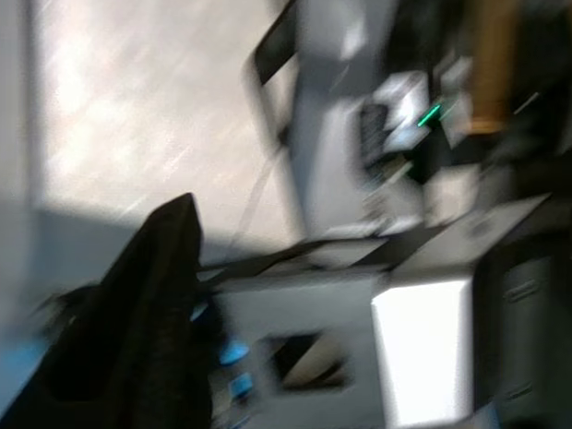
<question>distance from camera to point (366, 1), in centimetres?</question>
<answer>53.7 cm.</answer>
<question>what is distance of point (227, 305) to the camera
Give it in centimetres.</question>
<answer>38.9 cm.</answer>
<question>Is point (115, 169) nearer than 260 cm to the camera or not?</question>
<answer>Yes.</answer>
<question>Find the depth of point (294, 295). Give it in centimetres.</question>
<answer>37.3 cm.</answer>
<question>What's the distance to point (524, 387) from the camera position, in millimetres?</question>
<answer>396 mm.</answer>
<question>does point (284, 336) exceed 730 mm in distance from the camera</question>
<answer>No.</answer>
